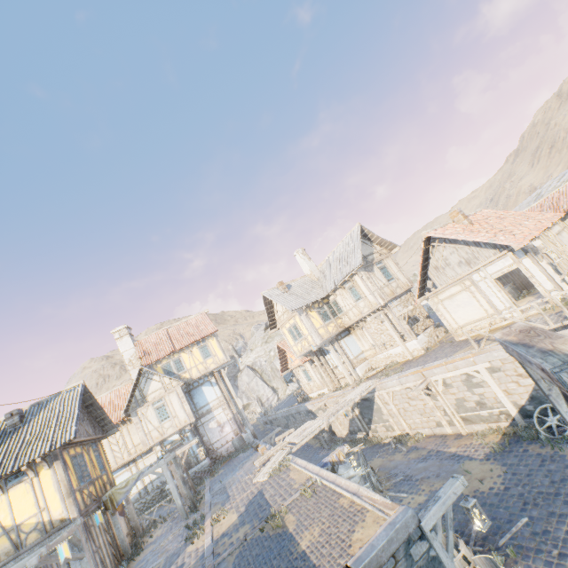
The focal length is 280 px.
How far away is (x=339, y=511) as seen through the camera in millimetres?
7375

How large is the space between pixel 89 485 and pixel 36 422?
397 centimetres

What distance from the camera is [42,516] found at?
11383mm

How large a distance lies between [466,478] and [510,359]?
4944 millimetres

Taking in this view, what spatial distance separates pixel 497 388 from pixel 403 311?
24.4 ft

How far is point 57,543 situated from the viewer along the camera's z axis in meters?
9.76

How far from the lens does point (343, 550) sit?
5977 mm

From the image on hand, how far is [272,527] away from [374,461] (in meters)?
10.3

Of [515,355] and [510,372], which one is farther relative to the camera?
[510,372]

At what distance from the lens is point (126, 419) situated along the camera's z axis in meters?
22.9

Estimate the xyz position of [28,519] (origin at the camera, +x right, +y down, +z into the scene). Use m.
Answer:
(-10.14, 9.36, 11.28)

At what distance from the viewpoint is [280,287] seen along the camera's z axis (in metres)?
24.1

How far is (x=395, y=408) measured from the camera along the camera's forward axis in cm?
1703

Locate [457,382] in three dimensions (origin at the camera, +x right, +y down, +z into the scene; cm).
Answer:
(825, 466, 1350)

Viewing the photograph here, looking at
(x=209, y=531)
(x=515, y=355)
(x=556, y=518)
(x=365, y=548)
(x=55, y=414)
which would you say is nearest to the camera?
(x=515, y=355)

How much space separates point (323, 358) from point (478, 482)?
1464 cm

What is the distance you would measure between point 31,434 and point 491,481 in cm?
1922

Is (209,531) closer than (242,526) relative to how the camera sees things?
No

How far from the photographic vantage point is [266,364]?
6284cm

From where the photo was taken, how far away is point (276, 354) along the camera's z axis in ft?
201

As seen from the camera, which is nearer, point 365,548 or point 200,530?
point 365,548

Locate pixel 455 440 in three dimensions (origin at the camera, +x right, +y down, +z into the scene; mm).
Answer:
(8300, 7571, 13727)

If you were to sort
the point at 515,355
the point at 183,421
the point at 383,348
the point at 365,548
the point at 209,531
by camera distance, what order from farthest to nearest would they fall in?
the point at 183,421 > the point at 383,348 > the point at 209,531 > the point at 365,548 > the point at 515,355
